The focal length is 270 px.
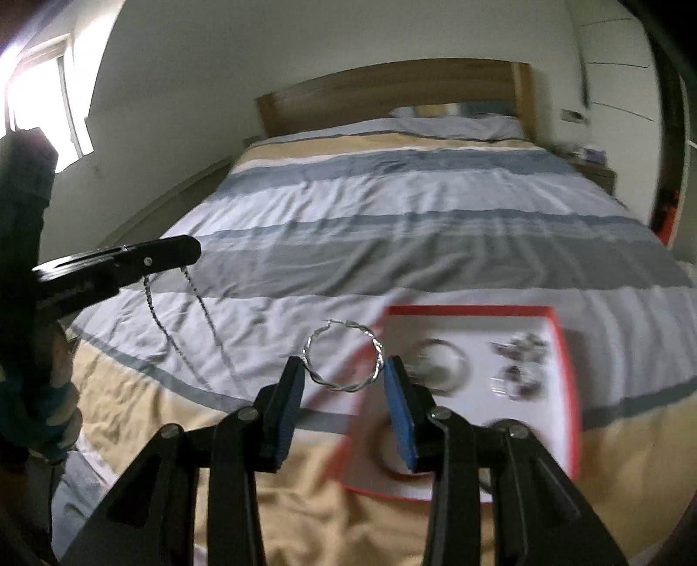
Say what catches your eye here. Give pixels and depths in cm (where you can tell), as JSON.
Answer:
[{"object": "twisted hoop", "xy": [344, 364]}, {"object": "necklace", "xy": [202, 305]}, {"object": "red-rimmed tray", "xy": [562, 348], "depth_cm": 19.6}]

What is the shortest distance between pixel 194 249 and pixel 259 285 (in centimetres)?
30.4

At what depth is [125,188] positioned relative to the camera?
3.495ft

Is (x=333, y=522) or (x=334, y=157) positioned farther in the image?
(x=334, y=157)

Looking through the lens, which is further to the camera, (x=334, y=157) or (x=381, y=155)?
(x=334, y=157)

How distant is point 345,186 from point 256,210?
0.932ft

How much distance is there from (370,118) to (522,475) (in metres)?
1.775

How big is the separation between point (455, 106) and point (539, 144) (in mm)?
636

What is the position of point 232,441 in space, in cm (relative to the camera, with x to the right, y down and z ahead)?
(-3.1, 4.1, 6.1)

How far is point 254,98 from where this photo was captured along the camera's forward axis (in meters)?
1.486

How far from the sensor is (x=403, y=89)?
1.233m

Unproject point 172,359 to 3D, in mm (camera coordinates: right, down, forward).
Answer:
(-276, 107, 356)

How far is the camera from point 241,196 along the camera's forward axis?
97.3cm

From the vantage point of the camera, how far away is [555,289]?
11.20 inches

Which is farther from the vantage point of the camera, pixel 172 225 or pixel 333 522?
pixel 172 225

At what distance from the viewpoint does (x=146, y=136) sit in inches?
43.04

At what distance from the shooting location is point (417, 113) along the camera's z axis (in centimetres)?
124.8

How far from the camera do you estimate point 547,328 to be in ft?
0.786
